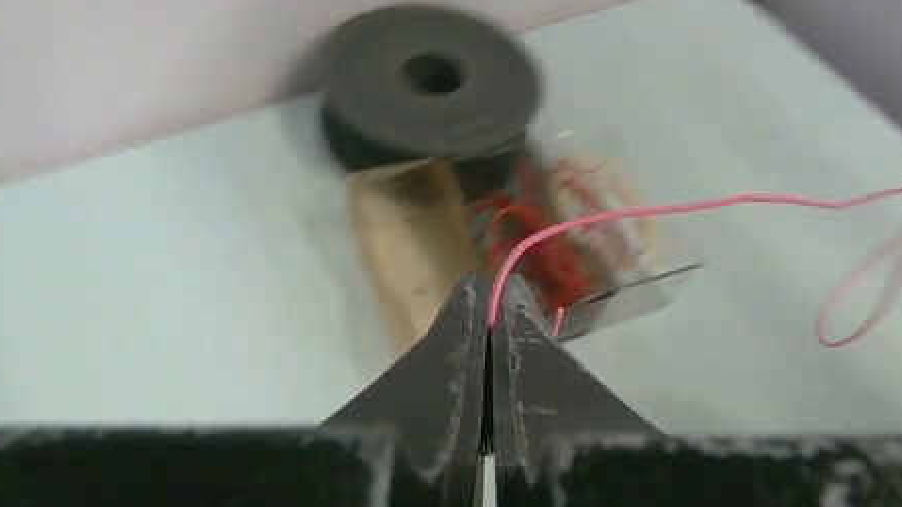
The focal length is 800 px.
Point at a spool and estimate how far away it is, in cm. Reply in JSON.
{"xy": [426, 82], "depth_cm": 72.4}
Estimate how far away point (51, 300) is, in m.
0.58
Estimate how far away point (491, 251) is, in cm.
62.6
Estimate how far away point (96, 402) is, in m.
0.54
